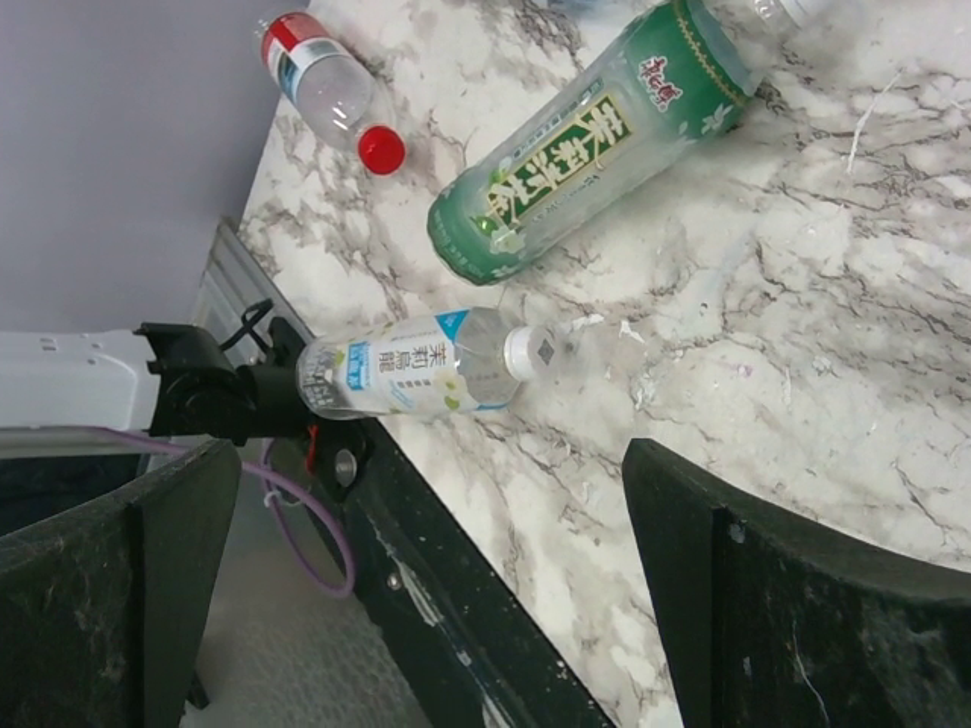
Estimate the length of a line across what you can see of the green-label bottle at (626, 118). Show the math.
True size ≈ 5.9 cm
Edge pixels: (585, 72), (668, 166)
Size in the image = √((668 - 585)² + (166 - 72)²) = 125 px
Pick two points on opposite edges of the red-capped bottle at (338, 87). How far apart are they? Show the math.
True size ≈ 6.1 cm
Edge pixels: (303, 116), (364, 67)
Size in the image = √((364 - 303)² + (116 - 67)²) = 78 px
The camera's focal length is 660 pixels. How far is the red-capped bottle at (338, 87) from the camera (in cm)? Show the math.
Distance = focal length × true size / size in the image = 660 × 6.1 / 78 = 51.6 cm
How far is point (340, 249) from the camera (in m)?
0.568
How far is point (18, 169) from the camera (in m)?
0.613
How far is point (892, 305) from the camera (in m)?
0.264
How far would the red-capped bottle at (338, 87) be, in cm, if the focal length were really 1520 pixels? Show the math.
Distance = focal length × true size / size in the image = 1520 × 6.1 / 78 = 118.9 cm
